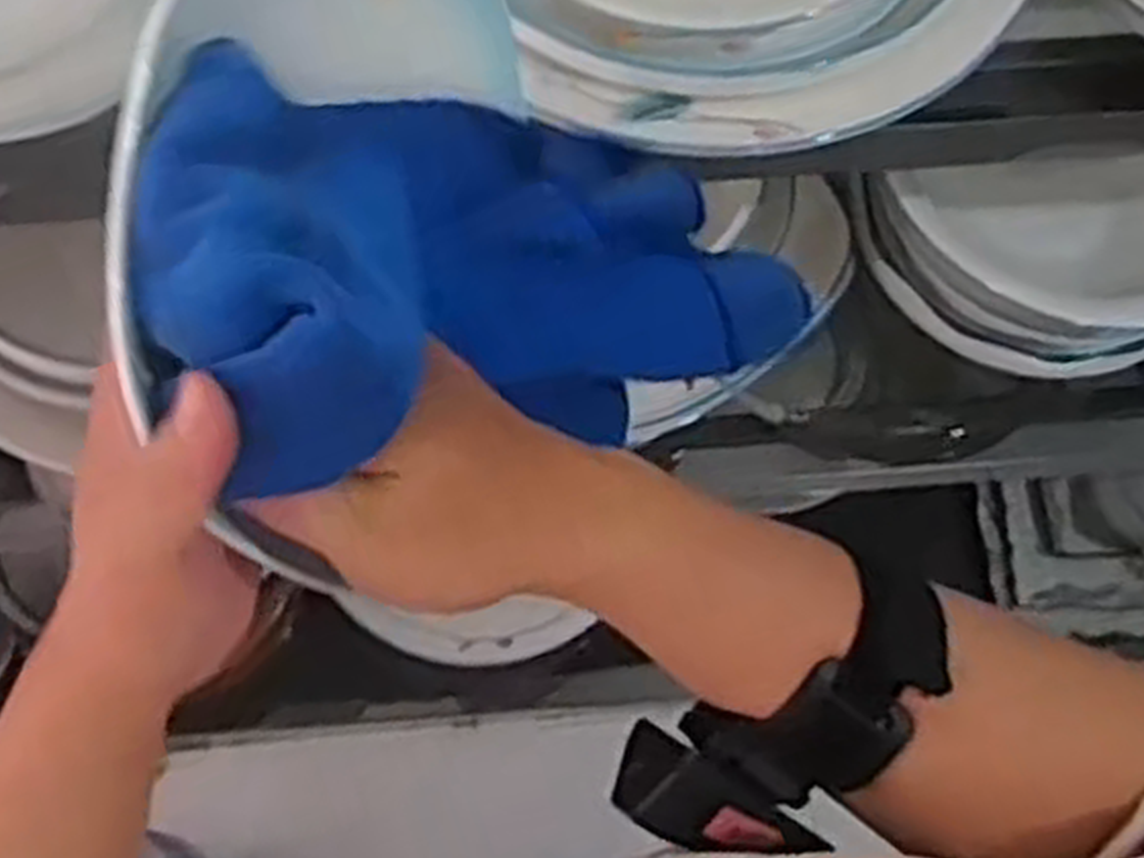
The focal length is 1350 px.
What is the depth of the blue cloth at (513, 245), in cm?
46.4
